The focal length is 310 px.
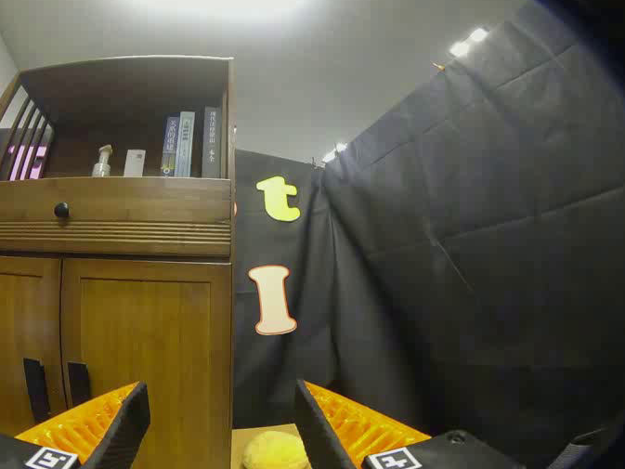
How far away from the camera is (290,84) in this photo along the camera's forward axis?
1663 mm

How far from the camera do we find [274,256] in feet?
4.07

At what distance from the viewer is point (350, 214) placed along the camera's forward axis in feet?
4.12

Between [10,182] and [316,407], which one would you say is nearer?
[316,407]

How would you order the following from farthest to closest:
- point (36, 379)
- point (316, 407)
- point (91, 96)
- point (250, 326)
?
1. point (250, 326)
2. point (91, 96)
3. point (36, 379)
4. point (316, 407)

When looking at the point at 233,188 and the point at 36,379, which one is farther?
the point at 233,188

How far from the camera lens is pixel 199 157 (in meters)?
0.63

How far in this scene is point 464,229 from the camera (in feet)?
2.36

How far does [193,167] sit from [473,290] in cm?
74.7

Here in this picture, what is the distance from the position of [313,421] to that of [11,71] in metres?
2.22

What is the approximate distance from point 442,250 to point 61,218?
87.7 centimetres

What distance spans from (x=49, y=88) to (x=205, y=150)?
21.20 inches

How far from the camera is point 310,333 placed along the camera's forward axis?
1196mm

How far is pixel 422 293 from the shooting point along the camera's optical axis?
830mm

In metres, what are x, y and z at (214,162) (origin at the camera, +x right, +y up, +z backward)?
(-0.210, 0.185, -0.622)

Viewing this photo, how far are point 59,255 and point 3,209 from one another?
0.16 metres

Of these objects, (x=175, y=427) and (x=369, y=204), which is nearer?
(x=175, y=427)

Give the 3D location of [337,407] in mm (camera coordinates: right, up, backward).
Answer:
(17, -87, -116)

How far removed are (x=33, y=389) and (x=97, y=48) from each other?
81.91 inches

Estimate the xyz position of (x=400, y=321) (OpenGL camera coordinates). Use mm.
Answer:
(298, -301, -897)

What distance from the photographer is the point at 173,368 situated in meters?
0.36

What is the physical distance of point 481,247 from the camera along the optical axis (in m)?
0.66

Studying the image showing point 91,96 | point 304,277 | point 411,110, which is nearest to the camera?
point 91,96
